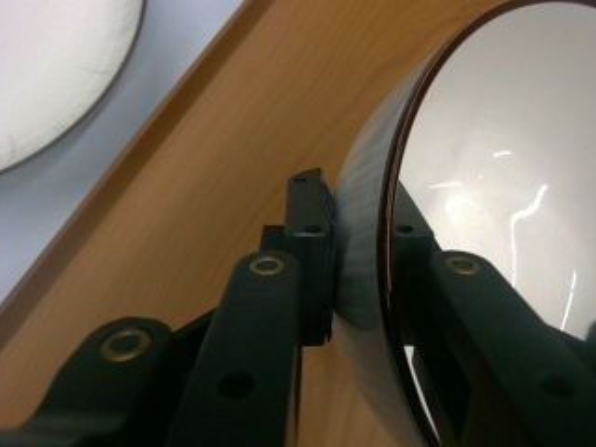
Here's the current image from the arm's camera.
Prompt: Tell me the distance from the viewpoint to pixel <444, 202>.
Response: About 144 mm.

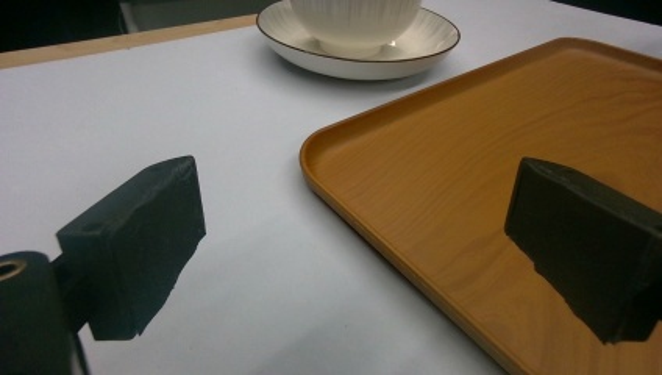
Prompt: Tell me the distance from the viewpoint to pixel <363, 292>.
Response: About 136 mm.

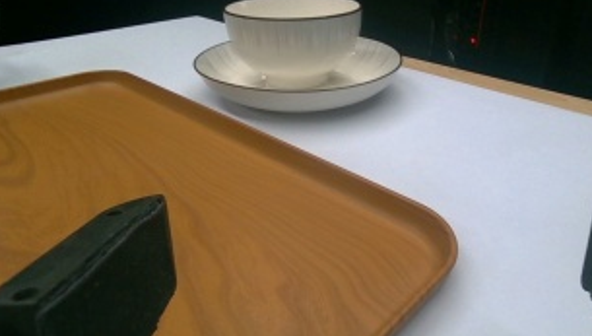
Prompt: Tell me the distance from the viewpoint to the bowl at <292, 35>.
Response: About 321 mm.

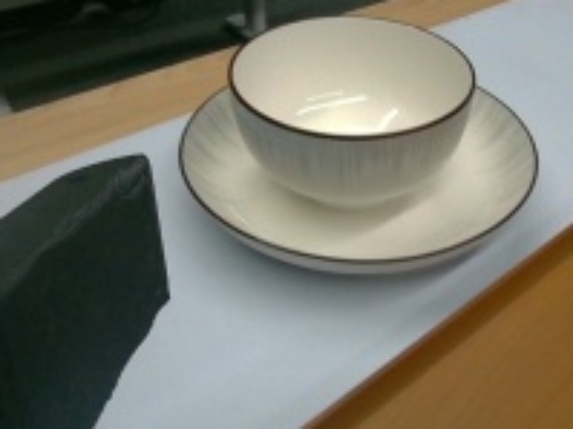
Prompt: Tell me the distance from the viewpoint to pixel <401, 61>.
Response: About 332 mm.

